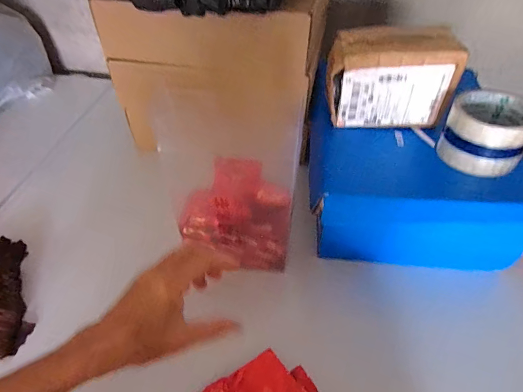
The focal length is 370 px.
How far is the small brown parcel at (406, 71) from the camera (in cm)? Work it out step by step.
Endpoints: (326, 70), (464, 70)
True span ≈ 17.8 cm
Span in pixels = 464 − 326 = 138 px
Depth = focal length × true span ÷ span in pixels = 370 × 17.8 ÷ 138 = 47.7 cm
